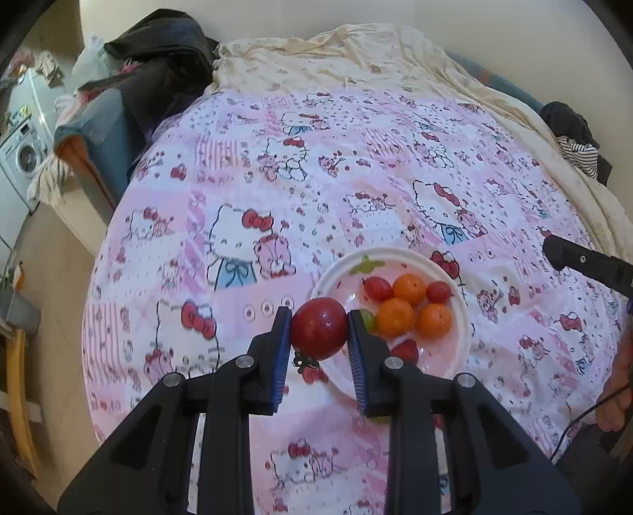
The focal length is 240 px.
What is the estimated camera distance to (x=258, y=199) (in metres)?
0.347

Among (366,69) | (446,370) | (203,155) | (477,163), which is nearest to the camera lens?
(446,370)

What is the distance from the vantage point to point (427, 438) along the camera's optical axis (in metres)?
0.044

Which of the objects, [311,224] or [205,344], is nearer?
[205,344]

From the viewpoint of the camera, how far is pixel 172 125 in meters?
0.353

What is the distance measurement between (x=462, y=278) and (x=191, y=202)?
0.402 meters

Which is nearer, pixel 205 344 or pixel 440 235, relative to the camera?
pixel 205 344

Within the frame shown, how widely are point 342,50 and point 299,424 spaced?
140.6 centimetres

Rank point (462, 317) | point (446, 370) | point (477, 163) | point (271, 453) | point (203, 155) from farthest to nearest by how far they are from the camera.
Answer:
point (477, 163)
point (203, 155)
point (462, 317)
point (446, 370)
point (271, 453)

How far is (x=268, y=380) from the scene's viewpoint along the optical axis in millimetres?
72

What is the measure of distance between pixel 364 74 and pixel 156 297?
1.079 meters

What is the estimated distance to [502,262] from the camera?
1.008ft

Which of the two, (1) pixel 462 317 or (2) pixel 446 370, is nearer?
(2) pixel 446 370

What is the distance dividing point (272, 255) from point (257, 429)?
0.197 meters

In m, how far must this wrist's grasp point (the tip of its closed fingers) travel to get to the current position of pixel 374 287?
0.164

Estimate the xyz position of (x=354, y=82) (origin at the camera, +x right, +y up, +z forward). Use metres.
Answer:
(0.137, 0.641, 0.739)

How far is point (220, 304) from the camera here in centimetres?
25.3

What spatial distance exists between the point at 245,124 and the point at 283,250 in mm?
365

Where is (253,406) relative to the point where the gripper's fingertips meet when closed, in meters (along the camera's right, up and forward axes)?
(-0.020, -0.014, -0.066)

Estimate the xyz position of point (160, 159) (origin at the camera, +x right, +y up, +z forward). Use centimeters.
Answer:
(-25.5, 15.3, 31.3)

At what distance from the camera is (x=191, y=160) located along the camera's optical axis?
0.347m

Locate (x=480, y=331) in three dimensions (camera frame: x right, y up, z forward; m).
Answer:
(0.211, -0.100, 0.254)

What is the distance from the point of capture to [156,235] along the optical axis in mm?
270

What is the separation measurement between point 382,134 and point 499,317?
1.386 ft

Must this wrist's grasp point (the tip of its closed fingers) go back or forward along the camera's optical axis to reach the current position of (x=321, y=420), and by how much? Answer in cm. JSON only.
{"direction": "forward", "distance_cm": 6.7}

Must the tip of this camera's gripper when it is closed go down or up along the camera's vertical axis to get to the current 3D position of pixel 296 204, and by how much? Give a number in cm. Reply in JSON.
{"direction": "up", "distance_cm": 10.7}

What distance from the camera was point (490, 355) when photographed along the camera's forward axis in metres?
0.235
